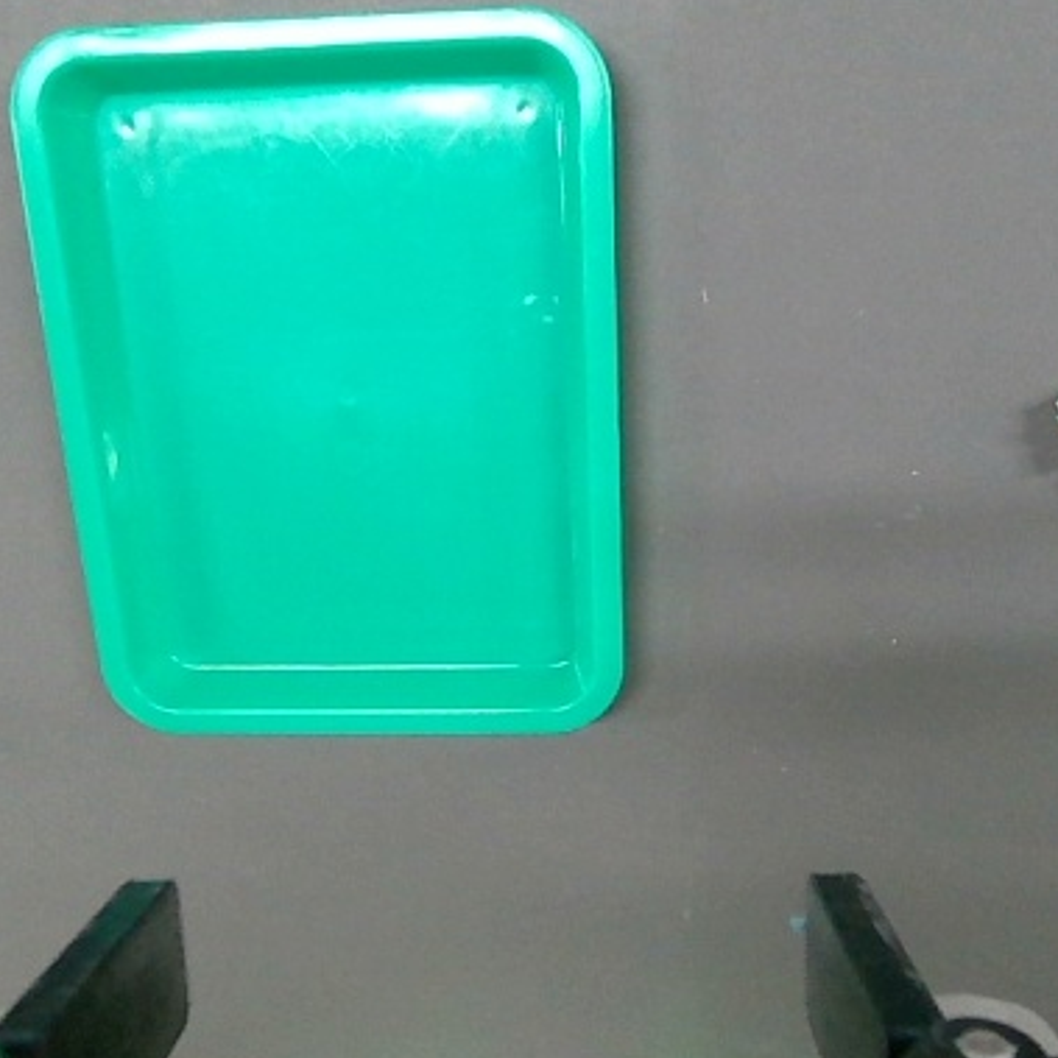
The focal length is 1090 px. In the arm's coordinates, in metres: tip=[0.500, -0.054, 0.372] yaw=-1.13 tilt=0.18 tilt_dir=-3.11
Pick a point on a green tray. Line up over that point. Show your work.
Green tray: at (325, 235)
Going straight down, the gripper lands at: (598, 487)
Gap right in the image ≈ -0.127 m
Gap up in the image ≈ 0.115 m
Image right, in the arm's axes = (cos(yaw), sin(yaw)) = (cos(-1.13), sin(-1.13)) = (0.427, -0.904)
Image up, in the arm's axes = (-sin(yaw), cos(yaw)) = (0.904, 0.427)
Move = gap right · image right + gap up · image up = -0.127 · (0.427, -0.904) + 0.115 · (0.904, 0.427) = (0.050, 0.164) m
Goal = tip + move = (0.500, -0.054) + (0.050, 0.164) = (0.550, 0.110) m
Distance to move = √(0.050² + 0.164²) = 0.171 m
Already lined up (within 0.02 m)? 0.171 ≥ 0.02, so no
